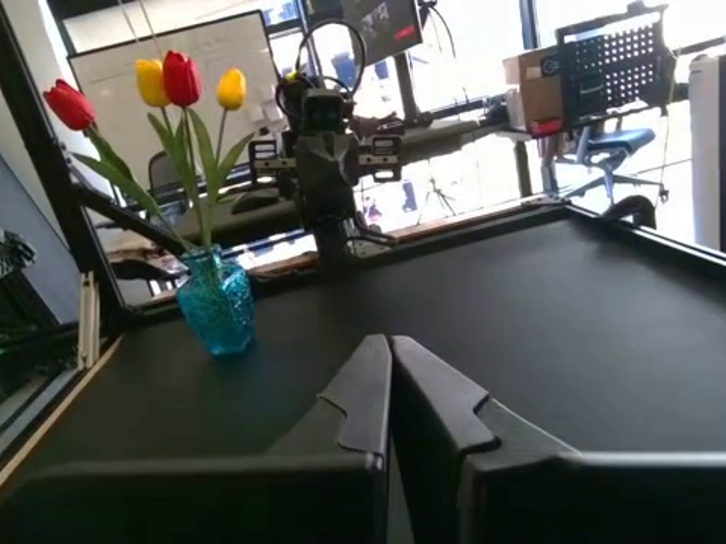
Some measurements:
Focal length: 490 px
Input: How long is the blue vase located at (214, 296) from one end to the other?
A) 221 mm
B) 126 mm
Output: B
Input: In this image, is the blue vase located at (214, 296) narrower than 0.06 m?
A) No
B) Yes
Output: A
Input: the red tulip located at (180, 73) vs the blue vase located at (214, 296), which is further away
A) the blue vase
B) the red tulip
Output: A
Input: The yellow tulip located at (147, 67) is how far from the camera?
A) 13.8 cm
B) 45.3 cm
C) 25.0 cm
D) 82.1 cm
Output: B
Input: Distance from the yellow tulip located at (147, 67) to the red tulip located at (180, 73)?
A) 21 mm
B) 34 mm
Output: B
